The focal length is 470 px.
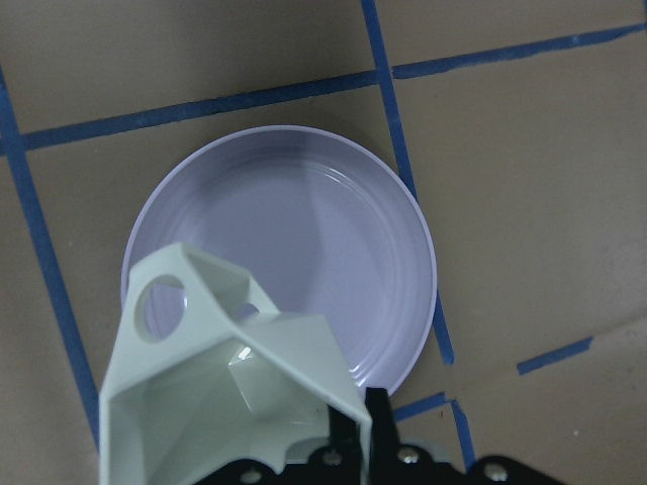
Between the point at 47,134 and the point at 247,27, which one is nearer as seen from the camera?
the point at 47,134

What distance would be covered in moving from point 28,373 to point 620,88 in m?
0.459

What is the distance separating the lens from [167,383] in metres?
0.162

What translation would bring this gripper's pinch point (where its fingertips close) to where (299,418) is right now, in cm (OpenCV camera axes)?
(-2.3, 1.1, 2.4)

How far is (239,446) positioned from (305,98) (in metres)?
0.219

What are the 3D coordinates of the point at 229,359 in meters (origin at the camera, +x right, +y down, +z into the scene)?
(-0.039, 0.047, 0.186)

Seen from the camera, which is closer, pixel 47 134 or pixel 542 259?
pixel 47 134

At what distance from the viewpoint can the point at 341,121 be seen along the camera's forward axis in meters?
0.314

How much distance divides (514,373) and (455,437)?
0.065 m

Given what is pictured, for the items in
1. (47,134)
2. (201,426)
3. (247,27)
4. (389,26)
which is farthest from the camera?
(389,26)

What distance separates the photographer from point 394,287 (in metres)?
0.320

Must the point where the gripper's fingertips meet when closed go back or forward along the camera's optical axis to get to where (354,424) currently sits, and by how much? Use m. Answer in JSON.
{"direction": "back", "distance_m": 0.029}

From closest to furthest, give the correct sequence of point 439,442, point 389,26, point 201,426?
point 201,426 < point 389,26 < point 439,442

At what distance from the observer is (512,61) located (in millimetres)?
339

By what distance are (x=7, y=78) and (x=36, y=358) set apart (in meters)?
0.166

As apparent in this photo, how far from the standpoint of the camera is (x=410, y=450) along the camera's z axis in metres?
0.114

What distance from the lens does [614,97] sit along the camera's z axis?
359 millimetres

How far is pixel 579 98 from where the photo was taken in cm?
35.2

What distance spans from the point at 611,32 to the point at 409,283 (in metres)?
0.250

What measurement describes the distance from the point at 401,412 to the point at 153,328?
189 millimetres

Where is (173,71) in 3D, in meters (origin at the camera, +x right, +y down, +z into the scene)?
(-0.096, -0.106, 0.289)

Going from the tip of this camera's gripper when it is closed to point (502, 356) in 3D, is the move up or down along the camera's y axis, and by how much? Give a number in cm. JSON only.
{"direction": "down", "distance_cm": 2.7}

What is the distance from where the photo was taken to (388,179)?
299 millimetres

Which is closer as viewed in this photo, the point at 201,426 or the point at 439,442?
the point at 201,426

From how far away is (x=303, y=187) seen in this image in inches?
12.01

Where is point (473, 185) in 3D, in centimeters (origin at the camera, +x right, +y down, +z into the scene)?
(10.5, -4.1, 33.7)

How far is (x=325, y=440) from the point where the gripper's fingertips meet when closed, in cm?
3.2
